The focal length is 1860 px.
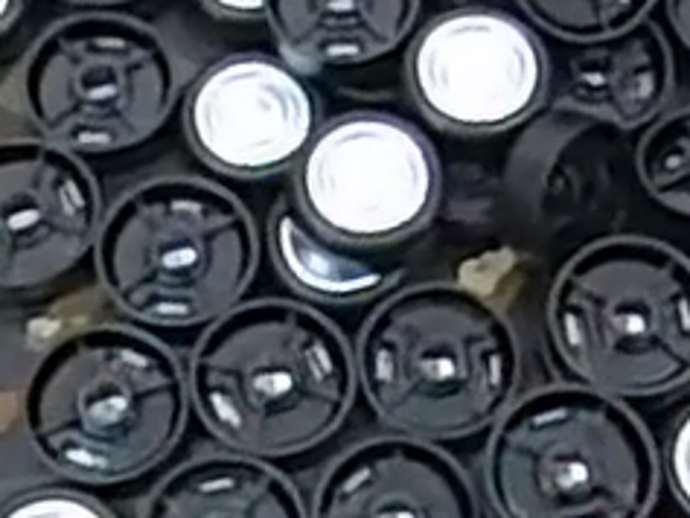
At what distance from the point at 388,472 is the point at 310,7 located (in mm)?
75

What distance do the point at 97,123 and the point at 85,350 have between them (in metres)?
0.038

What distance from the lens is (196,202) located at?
29.1 centimetres

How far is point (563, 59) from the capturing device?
29.9 centimetres

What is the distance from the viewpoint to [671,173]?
29.0 centimetres

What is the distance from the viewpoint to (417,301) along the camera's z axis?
0.285 m

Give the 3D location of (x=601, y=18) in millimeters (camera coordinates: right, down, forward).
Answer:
(41, -38, 296)

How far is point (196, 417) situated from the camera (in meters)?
0.278

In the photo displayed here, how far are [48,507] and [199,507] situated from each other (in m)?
0.022

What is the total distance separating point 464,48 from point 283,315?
50mm

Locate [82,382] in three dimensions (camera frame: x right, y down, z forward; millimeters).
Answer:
(-39, 18, 280)

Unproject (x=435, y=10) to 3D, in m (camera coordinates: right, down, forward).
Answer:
(0.015, -0.040, 0.299)

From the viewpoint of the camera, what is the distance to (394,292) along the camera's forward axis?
0.285m

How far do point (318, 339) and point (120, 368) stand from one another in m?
0.030

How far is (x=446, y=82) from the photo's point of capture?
0.943 ft

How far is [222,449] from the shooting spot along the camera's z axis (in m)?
0.277

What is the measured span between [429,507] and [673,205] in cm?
6.0

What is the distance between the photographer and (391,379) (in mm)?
281
